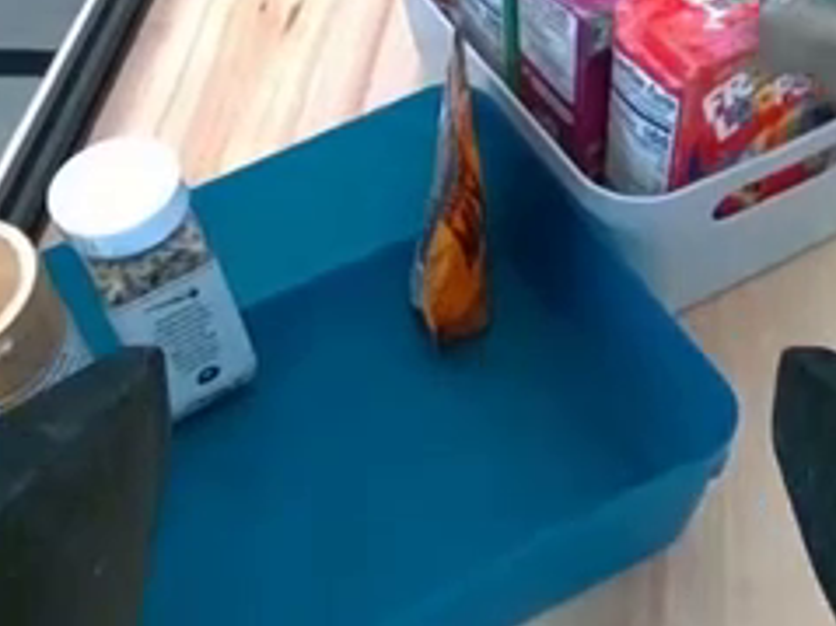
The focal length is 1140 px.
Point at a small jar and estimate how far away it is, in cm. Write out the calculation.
Pixel: (124, 215)
Edge pixels: (102, 297), (205, 246)
Apparent span = √((205 − 102)² + (297 − 246)²) = 115 px
Real span ≈ 3.8 cm
Distance from the camera = focal length × real span / apparent span = 1140 × 3.8 / 115 = 37.7 cm
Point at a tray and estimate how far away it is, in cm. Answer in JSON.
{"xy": [418, 491], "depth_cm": 40.4}
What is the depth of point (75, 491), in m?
0.08
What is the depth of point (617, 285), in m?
0.39
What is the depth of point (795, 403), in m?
0.10
